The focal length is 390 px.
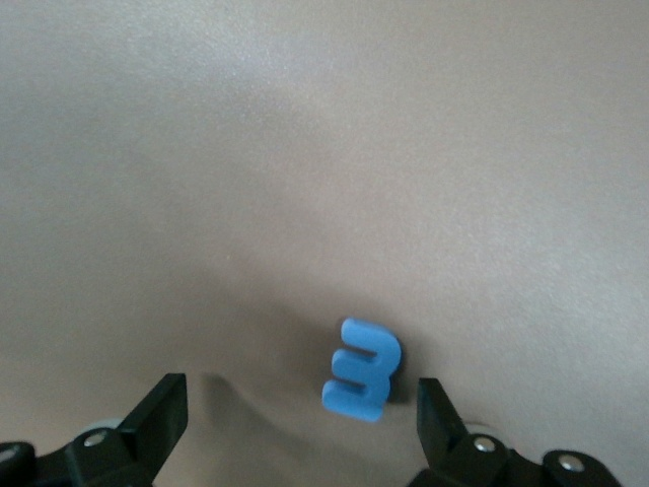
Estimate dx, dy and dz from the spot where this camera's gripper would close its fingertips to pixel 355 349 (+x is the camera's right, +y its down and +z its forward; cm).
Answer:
(2.1, -2.2, -1.0)

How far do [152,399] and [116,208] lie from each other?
7.3cm

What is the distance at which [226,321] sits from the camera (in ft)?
0.509

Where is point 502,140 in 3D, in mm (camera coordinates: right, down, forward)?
(63, -39, 142)

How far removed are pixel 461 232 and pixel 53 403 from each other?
0.180 m

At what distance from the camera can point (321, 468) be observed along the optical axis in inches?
6.35

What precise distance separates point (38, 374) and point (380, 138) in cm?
16.9

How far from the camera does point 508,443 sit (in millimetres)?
156

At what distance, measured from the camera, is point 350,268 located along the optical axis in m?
0.150

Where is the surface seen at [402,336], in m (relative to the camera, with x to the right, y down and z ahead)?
(0.029, 0.034, 0.153)

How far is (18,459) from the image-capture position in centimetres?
9.7

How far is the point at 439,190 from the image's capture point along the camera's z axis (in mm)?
145

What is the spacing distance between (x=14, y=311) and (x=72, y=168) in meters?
0.064

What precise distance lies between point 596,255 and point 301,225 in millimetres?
111

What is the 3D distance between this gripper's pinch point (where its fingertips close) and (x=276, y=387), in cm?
1.4

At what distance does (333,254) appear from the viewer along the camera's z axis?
15.0 centimetres

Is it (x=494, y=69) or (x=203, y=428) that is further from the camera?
(x=203, y=428)

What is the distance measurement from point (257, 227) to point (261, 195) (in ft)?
0.041

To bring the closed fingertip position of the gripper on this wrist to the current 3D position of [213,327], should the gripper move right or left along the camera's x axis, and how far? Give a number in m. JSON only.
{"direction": "left", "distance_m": 0.035}

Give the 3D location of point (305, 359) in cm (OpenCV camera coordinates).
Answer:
(-0.9, 4.4, 15.5)

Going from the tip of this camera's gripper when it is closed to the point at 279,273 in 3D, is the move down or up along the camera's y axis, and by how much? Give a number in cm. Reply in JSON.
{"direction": "up", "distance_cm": 5.2}

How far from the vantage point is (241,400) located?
0.159 m

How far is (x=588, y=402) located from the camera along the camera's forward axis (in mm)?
152
